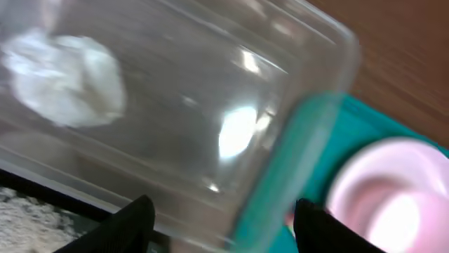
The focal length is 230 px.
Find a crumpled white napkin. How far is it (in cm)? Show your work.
Position in the image: (65, 79)
Edges: (60, 125), (68, 35)
Apparent size = sqrt((68 - 60)^2 + (125 - 35)^2) = 90 px
Physical size ≈ 8.4 cm
Depth = focal length * physical size / apparent size = 230 * 8.4 / 90 = 21.5 cm
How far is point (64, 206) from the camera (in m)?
0.238
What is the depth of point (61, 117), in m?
0.205
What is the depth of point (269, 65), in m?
0.260
